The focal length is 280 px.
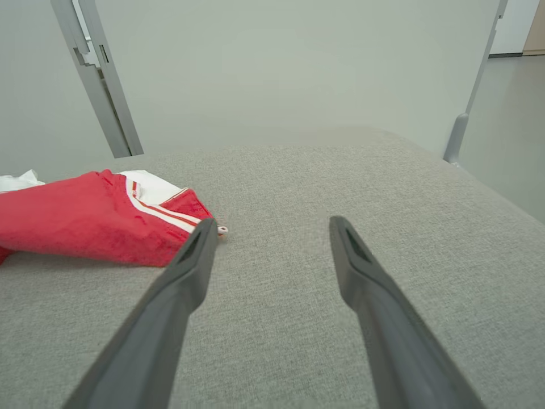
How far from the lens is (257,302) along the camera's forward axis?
20.7 cm

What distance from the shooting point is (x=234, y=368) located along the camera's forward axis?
17.4 cm

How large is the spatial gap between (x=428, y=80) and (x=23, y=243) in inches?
36.54

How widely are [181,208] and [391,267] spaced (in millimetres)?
195

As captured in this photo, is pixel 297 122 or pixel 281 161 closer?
pixel 281 161

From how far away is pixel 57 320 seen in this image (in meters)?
0.195

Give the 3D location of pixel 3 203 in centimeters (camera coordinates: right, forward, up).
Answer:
(-23.0, 22.4, 0.1)

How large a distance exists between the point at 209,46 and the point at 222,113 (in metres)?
0.152

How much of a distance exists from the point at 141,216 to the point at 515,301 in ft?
0.982

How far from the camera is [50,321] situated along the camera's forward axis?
19.4 cm

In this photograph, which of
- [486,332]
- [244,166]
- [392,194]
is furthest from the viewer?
[244,166]

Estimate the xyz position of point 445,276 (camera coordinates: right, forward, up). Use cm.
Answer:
(13.8, 22.7, -5.7)

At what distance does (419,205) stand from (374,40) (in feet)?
1.882

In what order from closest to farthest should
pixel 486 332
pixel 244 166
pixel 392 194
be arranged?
pixel 486 332
pixel 392 194
pixel 244 166

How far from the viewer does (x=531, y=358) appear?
0.590 feet

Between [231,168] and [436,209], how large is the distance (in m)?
0.239

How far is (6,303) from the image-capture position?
0.205 m

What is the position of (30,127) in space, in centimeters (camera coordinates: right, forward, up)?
(-56.7, 62.1, 18.1)

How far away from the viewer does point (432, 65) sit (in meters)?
0.759

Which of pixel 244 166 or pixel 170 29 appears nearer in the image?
pixel 244 166

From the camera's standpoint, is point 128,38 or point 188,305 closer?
point 188,305

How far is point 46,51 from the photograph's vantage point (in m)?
0.550

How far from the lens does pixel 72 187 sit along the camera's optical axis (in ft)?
0.814
